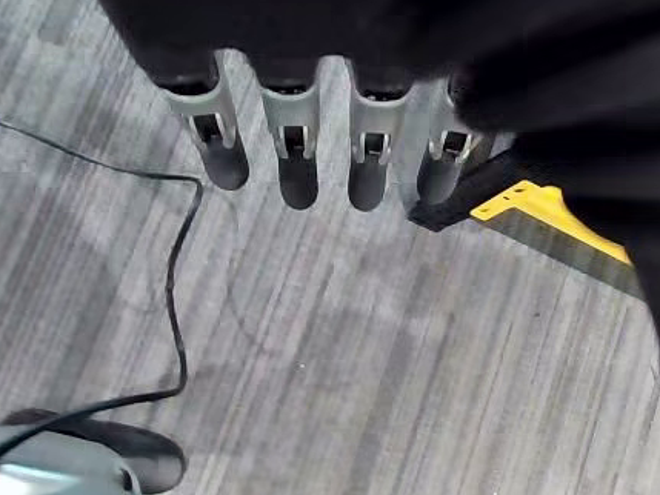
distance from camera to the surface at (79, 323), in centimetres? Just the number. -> 56.8
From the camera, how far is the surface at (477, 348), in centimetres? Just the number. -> 67.1
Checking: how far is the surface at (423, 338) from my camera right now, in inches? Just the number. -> 25.8
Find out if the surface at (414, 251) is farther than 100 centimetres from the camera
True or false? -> False.
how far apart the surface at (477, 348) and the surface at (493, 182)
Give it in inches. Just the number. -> 9.5
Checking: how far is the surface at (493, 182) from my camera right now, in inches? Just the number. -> 22.5
